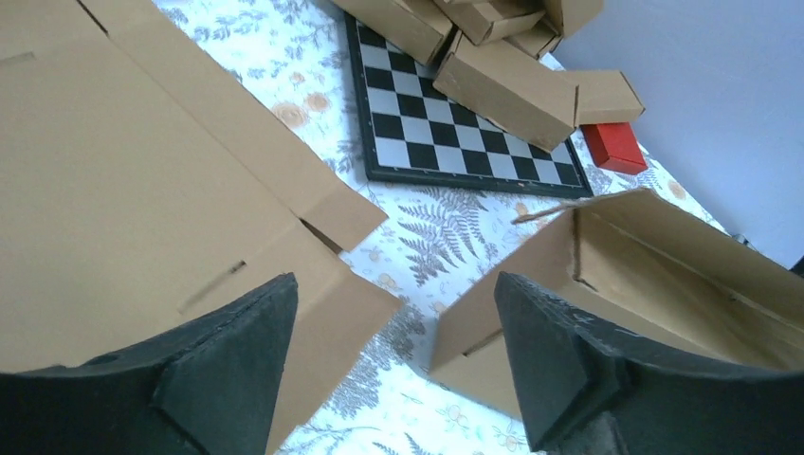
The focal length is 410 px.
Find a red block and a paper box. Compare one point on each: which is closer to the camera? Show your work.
Red block: at (612, 144), depth ≈ 60.6 cm
Paper box: at (409, 21), depth ≈ 48.0 cm
Comparison: 48.0 < 60.6
Answer: paper box
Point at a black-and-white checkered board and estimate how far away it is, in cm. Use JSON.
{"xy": [433, 144], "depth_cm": 46.1}
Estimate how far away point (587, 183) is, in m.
0.540
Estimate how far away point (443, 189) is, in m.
0.464
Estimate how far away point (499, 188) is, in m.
0.480
